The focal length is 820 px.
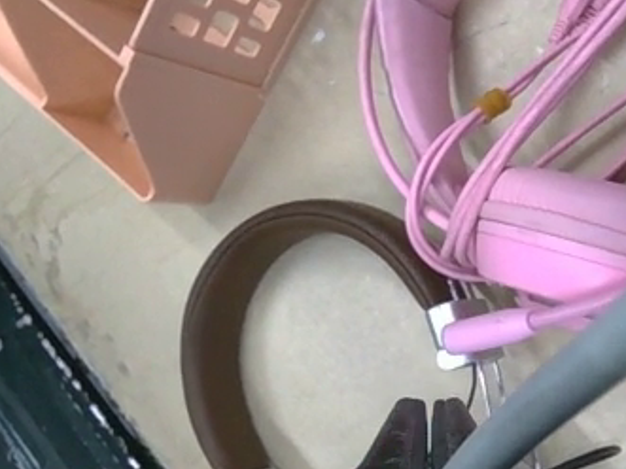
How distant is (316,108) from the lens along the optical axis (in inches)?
15.78

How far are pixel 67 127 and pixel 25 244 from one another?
10.5 cm

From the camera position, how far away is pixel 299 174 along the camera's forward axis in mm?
406

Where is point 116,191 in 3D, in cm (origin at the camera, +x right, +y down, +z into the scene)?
(-10.3, -2.1, 46.9)

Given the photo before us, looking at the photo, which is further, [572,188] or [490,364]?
[490,364]

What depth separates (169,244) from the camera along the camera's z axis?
1.473 feet

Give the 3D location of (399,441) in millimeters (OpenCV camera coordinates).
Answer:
(12, 29, 114)

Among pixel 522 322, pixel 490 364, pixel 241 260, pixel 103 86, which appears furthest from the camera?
pixel 103 86

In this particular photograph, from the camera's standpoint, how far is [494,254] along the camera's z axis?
0.847ft

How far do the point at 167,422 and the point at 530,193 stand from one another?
0.272m

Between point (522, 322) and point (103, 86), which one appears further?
point (103, 86)

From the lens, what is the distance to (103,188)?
18.70 inches

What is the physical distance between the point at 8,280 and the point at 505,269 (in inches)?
14.01

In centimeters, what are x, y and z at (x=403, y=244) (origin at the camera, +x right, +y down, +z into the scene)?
(3.8, 0.5, 33.3)

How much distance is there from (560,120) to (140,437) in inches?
11.10

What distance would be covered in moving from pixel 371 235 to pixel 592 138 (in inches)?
3.88

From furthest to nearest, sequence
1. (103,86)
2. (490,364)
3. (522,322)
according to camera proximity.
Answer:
(103,86) → (490,364) → (522,322)

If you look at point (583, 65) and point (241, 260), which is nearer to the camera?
point (583, 65)

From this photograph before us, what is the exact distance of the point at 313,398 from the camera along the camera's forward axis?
0.400m

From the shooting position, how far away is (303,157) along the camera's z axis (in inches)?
15.92

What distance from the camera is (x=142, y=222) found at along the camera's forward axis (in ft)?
1.506

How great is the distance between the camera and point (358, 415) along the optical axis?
38.6 centimetres

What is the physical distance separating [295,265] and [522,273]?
0.581 ft
